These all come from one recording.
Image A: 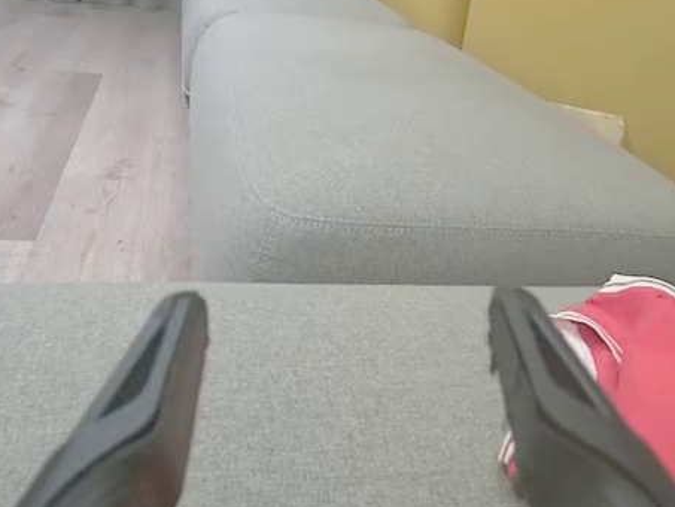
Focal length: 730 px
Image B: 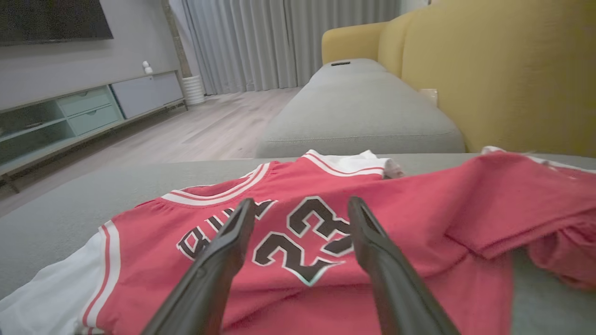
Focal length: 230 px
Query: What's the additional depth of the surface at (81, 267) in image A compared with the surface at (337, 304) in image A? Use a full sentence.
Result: The difference in camera distance, the surface at (81, 267) in image A minus the surface at (337, 304) in image A, is 73.4 cm.
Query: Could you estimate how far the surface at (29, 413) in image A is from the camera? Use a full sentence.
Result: From where the picture was taken, the surface at (29, 413) in image A is about 31.9 cm away.
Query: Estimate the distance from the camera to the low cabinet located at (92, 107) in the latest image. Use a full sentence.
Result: The depth of the low cabinet located at (92, 107) in the latest image is 181.7 cm.
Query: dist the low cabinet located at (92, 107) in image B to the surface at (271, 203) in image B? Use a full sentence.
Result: The low cabinet located at (92, 107) in image B and the surface at (271, 203) in image B sit about 240.1 cm from each other.
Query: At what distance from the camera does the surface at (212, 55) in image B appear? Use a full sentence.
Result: The camera sees the surface at (212, 55) in image B at a depth of 358.5 cm.
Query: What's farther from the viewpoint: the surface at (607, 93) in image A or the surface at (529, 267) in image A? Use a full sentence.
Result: Given the surface at (607, 93) in image A and the surface at (529, 267) in image A, the farther one from the lens is the surface at (607, 93) in image A.
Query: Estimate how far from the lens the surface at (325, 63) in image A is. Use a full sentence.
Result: The surface at (325, 63) in image A is at a depth of 109.5 cm.
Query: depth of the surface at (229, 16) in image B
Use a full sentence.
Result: Seen from the camera, the surface at (229, 16) in image B lies at a depth of 326.6 cm.
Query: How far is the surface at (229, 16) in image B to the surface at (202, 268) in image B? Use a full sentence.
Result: The segment joining the surface at (229, 16) in image B and the surface at (202, 268) in image B has a length of 416.3 cm.
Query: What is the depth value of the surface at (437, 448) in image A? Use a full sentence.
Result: In camera coordinates, the surface at (437, 448) in image A has a depth of 32.3 cm.
